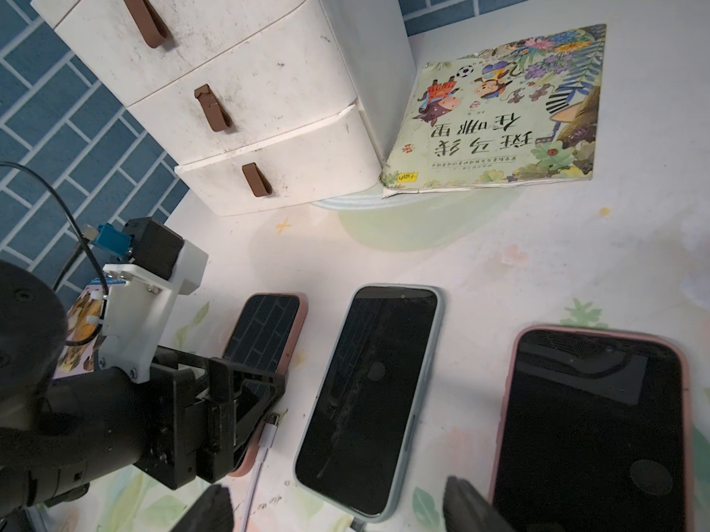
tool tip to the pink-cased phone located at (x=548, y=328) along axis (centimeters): 11
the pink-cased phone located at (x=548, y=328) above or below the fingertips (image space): above
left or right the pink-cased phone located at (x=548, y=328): right
